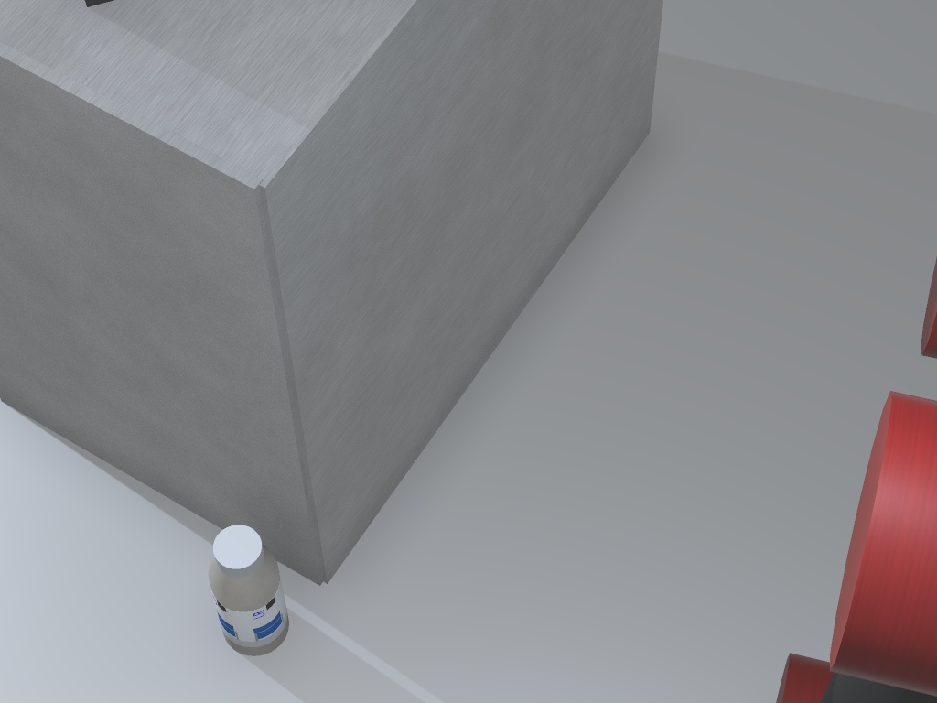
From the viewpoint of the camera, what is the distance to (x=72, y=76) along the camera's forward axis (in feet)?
3.593

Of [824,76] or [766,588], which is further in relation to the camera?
[824,76]

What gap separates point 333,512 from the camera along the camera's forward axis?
1.396 m

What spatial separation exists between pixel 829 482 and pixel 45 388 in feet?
1.754

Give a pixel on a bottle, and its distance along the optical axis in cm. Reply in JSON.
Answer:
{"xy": [248, 592], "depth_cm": 135.4}

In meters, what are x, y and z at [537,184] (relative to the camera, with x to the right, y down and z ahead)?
(0.046, -0.111, 1.453)

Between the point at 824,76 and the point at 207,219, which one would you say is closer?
the point at 207,219

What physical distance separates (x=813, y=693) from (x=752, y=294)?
415mm

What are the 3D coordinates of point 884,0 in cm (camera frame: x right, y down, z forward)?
(32.5, -27.4, 170.6)

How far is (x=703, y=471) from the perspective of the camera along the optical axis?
149.7 cm

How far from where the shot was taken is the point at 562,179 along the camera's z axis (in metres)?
1.498

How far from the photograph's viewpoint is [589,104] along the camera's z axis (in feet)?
4.831

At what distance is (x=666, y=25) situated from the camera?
5.563 feet

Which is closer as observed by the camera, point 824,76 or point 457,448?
point 457,448

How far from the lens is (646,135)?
1.638 metres

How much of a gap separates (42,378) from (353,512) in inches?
8.85

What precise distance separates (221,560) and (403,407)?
167 mm

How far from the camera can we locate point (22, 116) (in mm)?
1143
